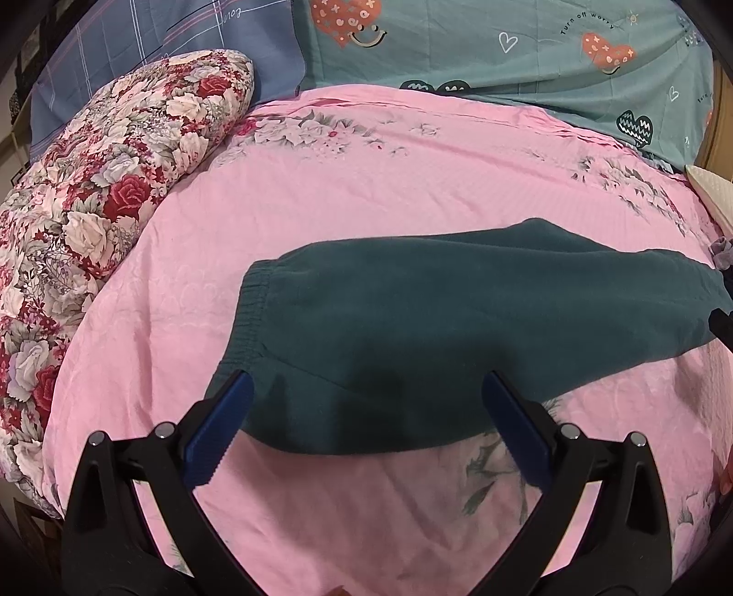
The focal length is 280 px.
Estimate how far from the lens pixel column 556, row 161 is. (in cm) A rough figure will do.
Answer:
I'd estimate 33 centimetres.
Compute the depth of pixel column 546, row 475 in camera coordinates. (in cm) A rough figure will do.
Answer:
Approximately 5 centimetres.
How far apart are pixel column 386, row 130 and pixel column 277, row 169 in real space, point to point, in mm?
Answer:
They're about 172 millimetres apart.
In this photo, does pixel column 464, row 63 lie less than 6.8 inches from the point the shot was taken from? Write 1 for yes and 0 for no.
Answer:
0
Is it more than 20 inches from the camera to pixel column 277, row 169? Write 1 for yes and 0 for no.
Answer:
0
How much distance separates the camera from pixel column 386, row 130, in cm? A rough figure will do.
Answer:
It's 37 centimetres away.
